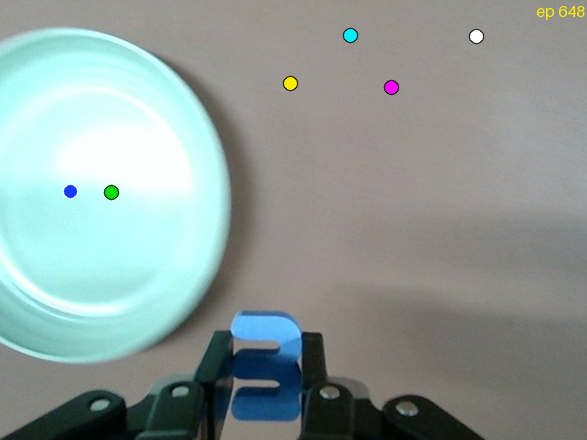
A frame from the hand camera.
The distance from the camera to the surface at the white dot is 0.257 m.
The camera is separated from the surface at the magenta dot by 0.265 m.
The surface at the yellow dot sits 0.272 m from the camera.
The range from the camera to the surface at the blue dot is 0.290 m.
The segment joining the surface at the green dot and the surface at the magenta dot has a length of 0.187 m.
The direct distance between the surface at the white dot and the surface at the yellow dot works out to 0.113 m.
